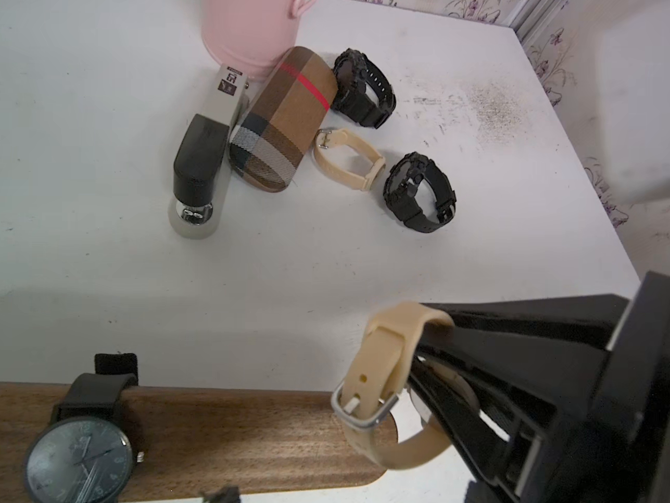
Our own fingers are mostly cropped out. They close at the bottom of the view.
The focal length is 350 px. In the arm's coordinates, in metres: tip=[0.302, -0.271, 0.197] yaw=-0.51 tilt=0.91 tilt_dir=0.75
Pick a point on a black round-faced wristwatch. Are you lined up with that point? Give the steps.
Black round-faced wristwatch: pixel (82, 455)
Going straight down, the gripper lands at: (283, 479)
Offset right in the image ~ -0.090 m
Offset up in the image ~ 0.011 m
Image right, in the arm's axes = (cos(yaw), sin(yaw)) = (cos(-0.51), sin(-0.51)) = (0.873, -0.488)
Image up, in the arm's axes = (-sin(yaw), cos(yaw)) = (0.488, 0.873)
Move = offset right * image right + offset up * image up = -0.090 * (0.873, -0.488) + 0.011 * (0.488, 0.873) = (-0.073, 0.054) m
Goal = tip + move = (0.302, -0.271) + (-0.073, 0.054) = (0.229, -0.217) m
Distance to move = sqrt((-0.073)**2 + 0.054**2) = 0.091 m
Lined up (within 0.02 m)? 0.091 >= 0.02, so no
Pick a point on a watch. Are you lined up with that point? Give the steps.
Watch: pixel (356, 72)
Going straight down, the gripper lands at: (283, 479)
Offset right in the image ~ 0.051 m
Offset up in the image ~ 0.343 m
Image right, in the arm's axes = (cos(yaw), sin(yaw)) = (cos(-0.51), sin(-0.51)) = (0.873, -0.488)
Image up, in the arm's axes = (-sin(yaw), cos(yaw)) = (0.488, 0.873)
Move = offset right * image right + offset up * image up = 0.051 * (0.873, -0.488) + 0.343 * (0.488, 0.873) = (0.212, 0.275) m
Goal = tip + move = (0.302, -0.271) + (0.212, 0.275) = (0.514, 0.004) m
Distance to move = sqrt(0.212**2 + 0.275**2) = 0.347 m
Lined up (within 0.02 m)? 0.347 >= 0.02, so no
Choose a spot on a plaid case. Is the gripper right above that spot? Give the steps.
Plaid case: pixel (276, 129)
Going straight down, the gripper lands at: (283, 479)
Offset right in the image ~ -0.019 m
Offset up in the image ~ 0.260 m
Image right, in the arm's axes = (cos(yaw), sin(yaw)) = (cos(-0.51), sin(-0.51)) = (0.873, -0.488)
Image up, in the arm's axes = (-sin(yaw), cos(yaw)) = (0.488, 0.873)
Move = offset right * image right + offset up * image up = -0.019 * (0.873, -0.488) + 0.260 * (0.488, 0.873) = (0.110, 0.236) m
Goal = tip + move = (0.302, -0.271) + (0.110, 0.236) = (0.412, -0.035) m
Distance to move = sqrt(0.110**2 + 0.236**2) = 0.260 m
Lined up (within 0.02 m)? 0.260 >= 0.02, so no
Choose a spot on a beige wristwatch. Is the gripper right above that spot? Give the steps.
Beige wristwatch: pixel (328, 137)
Going straight down, the gripper lands at: (283, 479)
Offset right in the image ~ 0.035 m
Offset up in the image ~ 0.294 m
Image right, in the arm's axes = (cos(yaw), sin(yaw)) = (cos(-0.51), sin(-0.51)) = (0.873, -0.488)
Image up, in the arm's axes = (-sin(yaw), cos(yaw)) = (0.488, 0.873)
Move = offset right * image right + offset up * image up = 0.035 * (0.873, -0.488) + 0.294 * (0.488, 0.873) = (0.174, 0.240) m
Goal = tip + move = (0.302, -0.271) + (0.174, 0.240) = (0.476, -0.031) m
Distance to move = sqrt(0.174**2 + 0.240**2) = 0.296 m
Lined up (within 0.02 m)? 0.296 >= 0.02, so no
